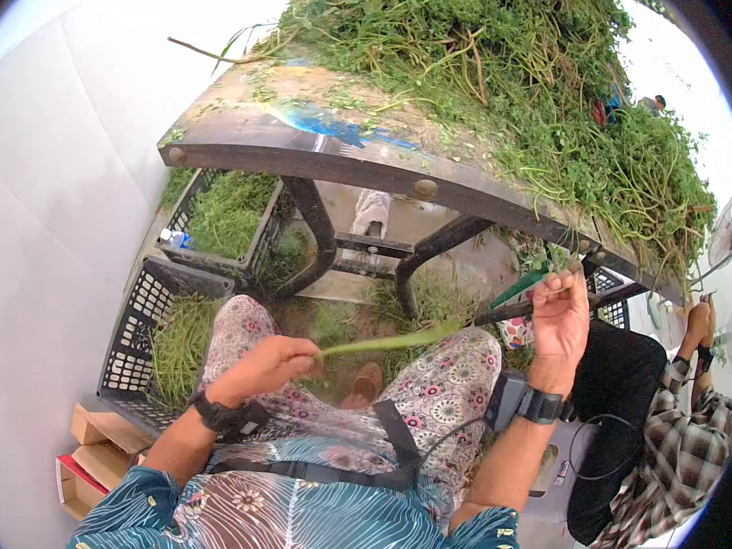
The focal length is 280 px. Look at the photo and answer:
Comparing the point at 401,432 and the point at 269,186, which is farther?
the point at 269,186

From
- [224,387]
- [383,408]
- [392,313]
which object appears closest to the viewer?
[224,387]

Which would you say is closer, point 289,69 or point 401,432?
point 401,432

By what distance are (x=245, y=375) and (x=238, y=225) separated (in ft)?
1.97

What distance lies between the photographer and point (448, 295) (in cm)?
110.1

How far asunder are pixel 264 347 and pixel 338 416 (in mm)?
161

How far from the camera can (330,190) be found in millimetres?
1187

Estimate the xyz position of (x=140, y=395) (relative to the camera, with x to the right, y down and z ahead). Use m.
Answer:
(-0.753, 0.410, 0.654)

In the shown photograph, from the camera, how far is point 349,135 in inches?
12.70

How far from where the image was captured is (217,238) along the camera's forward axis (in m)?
0.74

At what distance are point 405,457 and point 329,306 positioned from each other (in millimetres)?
714

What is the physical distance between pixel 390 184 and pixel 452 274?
904 millimetres

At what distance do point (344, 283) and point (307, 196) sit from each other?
530 millimetres

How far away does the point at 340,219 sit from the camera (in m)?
1.25

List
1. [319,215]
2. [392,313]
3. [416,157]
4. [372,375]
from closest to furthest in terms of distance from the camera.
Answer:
1. [416,157]
2. [319,215]
3. [372,375]
4. [392,313]

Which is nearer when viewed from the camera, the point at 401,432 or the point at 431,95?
the point at 401,432

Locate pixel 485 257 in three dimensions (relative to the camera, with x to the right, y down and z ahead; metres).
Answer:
(0.568, -0.083, 1.249)

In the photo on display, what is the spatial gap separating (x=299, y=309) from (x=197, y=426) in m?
0.74

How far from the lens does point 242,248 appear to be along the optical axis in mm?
766

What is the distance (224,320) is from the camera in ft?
1.50

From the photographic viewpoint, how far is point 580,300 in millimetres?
244

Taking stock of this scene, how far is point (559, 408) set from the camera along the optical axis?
233 mm

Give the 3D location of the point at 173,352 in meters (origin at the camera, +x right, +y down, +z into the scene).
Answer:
(-0.608, 0.249, 0.719)
